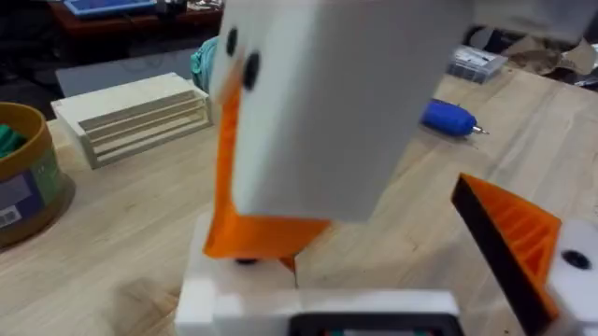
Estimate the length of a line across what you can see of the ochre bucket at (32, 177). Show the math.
Physical span ≈ 13.3 cm
Opposite edges: (33, 108), (33, 234)
Span in pixels = 234 - 108 = 126 px
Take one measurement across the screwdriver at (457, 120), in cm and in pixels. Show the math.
Physical span ≈ 4.3 cm
Opposite edges: (451, 134), (462, 109)
Span in pixels = √((462 - 451)² + (134 - 109)²) = 27 px
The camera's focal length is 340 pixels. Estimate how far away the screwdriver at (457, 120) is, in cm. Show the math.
Distance from the camera = focal length · physical span / span in pixels = 340 · 4.3 / 27 = 54.1 cm
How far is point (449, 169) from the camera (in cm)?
49.2
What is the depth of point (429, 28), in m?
0.072
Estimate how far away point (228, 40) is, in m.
0.139
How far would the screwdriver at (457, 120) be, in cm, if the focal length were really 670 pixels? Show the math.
Distance from the camera = focal length · physical span / span in pixels = 670 · 4.3 / 27 = 106.7 cm
